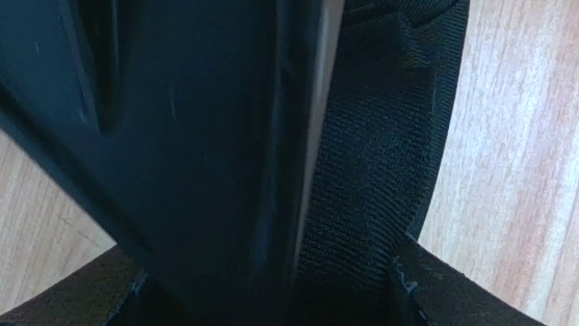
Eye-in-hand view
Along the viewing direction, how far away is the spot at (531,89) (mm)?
161 mm.
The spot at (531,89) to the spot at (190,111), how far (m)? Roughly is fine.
0.12 m.
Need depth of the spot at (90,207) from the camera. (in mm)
79 mm.
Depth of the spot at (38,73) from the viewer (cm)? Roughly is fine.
7 cm.
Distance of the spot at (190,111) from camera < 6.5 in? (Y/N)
Y.
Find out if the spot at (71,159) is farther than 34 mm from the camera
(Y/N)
Y.
